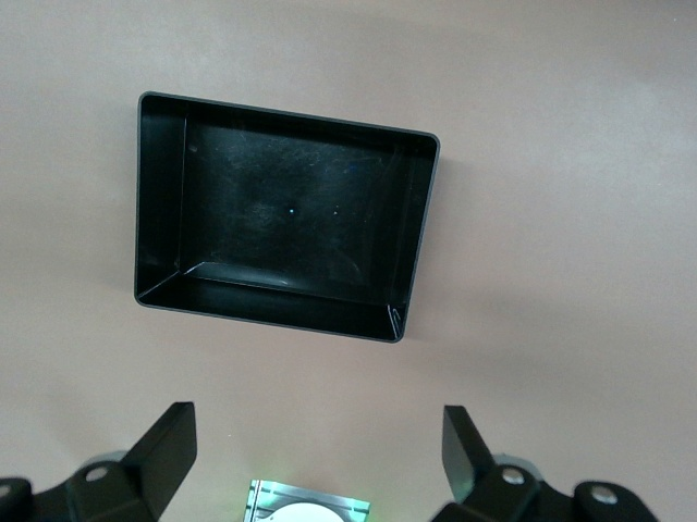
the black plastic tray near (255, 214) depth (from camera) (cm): 55.2
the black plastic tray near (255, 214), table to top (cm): 9.6
